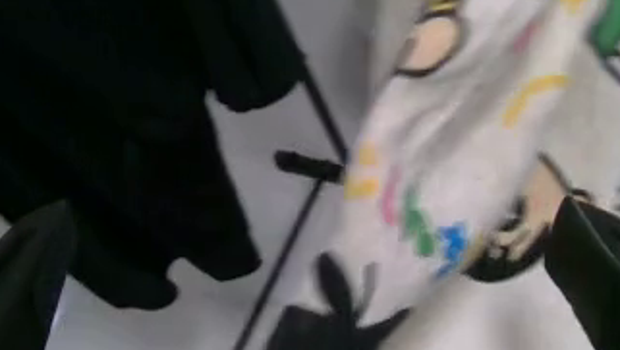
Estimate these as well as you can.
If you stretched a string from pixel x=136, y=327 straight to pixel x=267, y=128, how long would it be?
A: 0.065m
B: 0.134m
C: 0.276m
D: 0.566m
D
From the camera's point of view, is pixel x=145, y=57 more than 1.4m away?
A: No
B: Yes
A
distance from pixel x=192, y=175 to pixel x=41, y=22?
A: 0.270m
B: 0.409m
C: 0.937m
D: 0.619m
A
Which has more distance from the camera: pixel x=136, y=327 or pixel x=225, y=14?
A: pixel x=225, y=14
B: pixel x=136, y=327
B
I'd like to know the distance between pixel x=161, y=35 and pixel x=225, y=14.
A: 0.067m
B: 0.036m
A
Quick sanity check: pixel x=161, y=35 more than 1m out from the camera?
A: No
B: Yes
A
